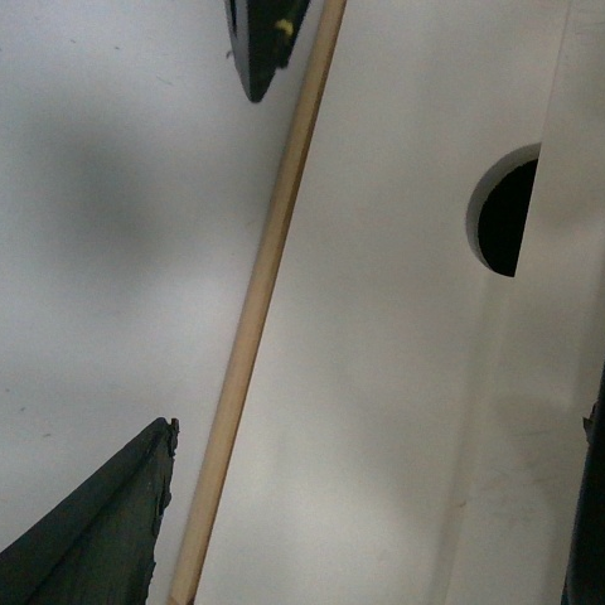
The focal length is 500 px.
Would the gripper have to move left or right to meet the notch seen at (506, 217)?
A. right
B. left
A

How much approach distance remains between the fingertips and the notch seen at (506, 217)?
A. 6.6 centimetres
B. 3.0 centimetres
A

